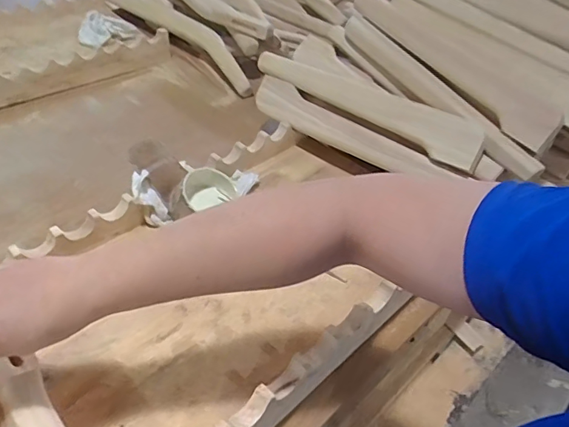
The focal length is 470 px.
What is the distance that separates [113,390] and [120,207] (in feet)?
0.798

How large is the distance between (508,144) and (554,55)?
0.535ft

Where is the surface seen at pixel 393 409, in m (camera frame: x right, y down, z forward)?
(0.160, 0.287, 0.688)

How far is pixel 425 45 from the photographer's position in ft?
2.518

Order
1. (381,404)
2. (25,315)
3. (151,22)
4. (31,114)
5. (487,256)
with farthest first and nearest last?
(151,22) → (31,114) → (381,404) → (25,315) → (487,256)

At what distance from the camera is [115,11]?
46.67 inches

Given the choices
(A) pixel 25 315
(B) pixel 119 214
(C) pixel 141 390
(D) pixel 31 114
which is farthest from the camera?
(D) pixel 31 114

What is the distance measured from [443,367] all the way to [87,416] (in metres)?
0.524

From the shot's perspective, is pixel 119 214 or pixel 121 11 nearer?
pixel 119 214

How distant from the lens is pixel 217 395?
0.490 meters

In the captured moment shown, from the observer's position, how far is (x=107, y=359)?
0.511m

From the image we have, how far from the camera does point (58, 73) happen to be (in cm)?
91.4

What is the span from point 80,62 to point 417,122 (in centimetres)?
66.4

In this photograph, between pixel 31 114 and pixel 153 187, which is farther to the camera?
pixel 31 114

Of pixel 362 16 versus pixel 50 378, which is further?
pixel 362 16

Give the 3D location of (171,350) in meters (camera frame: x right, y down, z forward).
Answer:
(-0.126, 0.152, 0.522)

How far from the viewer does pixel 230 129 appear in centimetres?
91.1

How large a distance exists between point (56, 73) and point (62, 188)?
288mm

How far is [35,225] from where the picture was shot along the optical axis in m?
0.681

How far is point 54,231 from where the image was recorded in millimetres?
581

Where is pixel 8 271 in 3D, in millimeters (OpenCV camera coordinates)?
(-208, 44, 354)

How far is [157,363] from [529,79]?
2.031 feet

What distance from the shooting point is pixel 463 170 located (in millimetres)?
649
